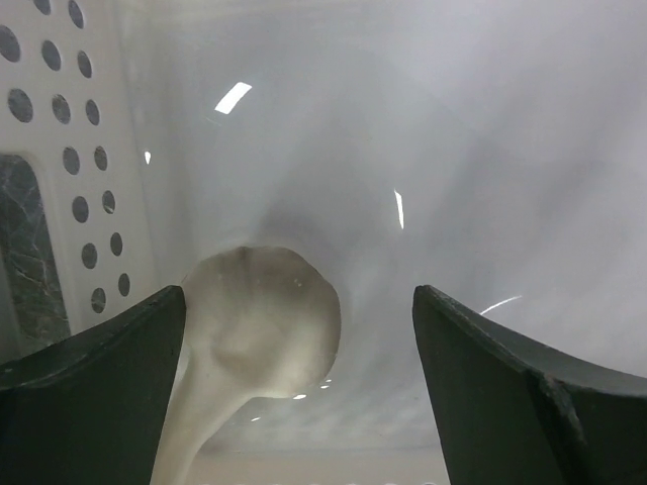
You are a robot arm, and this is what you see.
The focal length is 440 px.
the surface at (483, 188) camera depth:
16.0 centimeters.
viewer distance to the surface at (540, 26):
14.8 centimeters.
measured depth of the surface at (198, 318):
14.9 centimeters.
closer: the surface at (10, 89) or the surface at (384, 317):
The surface at (10, 89).
